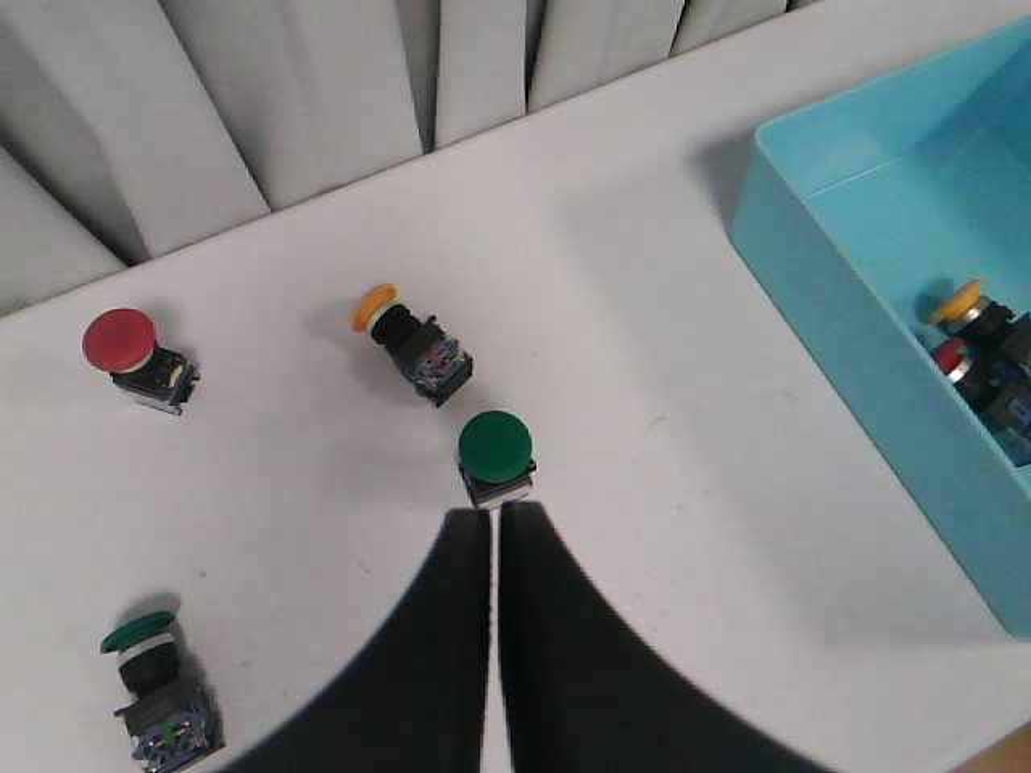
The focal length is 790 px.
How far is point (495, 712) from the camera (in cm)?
43.1
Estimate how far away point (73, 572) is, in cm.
45.9
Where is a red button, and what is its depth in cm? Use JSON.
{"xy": [120, 338], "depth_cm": 44.0}
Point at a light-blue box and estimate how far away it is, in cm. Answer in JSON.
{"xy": [886, 194], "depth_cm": 56.0}
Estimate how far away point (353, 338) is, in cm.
52.2
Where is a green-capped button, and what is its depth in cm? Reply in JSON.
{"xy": [495, 443], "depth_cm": 41.2}
